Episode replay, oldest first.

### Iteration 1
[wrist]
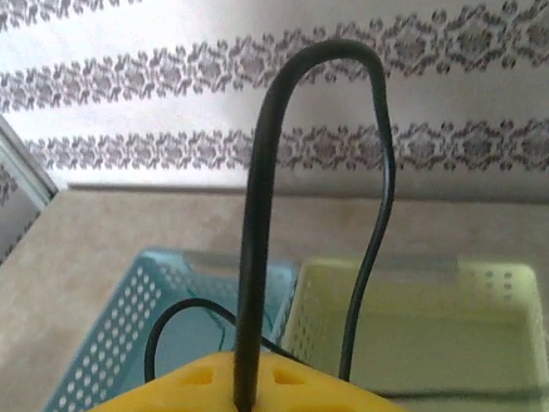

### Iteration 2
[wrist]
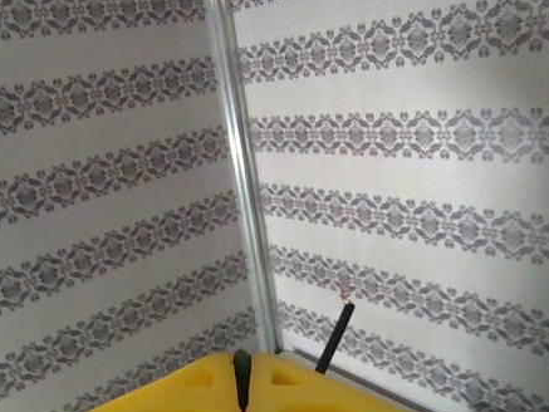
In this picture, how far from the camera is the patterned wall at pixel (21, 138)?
Maybe 28.3 in.
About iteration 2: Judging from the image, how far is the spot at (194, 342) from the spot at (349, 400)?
approx 38.2 in
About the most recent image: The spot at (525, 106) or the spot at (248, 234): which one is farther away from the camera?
That's the spot at (248, 234).
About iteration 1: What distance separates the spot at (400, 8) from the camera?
The spot at (400, 8) sits about 19.0 in away.
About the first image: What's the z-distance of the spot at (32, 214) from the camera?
Around 36.0 in.
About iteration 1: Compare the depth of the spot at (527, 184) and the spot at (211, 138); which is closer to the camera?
The spot at (527, 184), I think.
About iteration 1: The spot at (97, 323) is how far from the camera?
I'd say 20.7 in.
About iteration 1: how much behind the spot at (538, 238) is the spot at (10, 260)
I'd say 9.3 in.
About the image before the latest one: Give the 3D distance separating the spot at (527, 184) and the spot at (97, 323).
Around 20.0 in, point to point.
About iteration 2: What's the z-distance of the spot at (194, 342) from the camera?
Somewhere near 39.2 in.
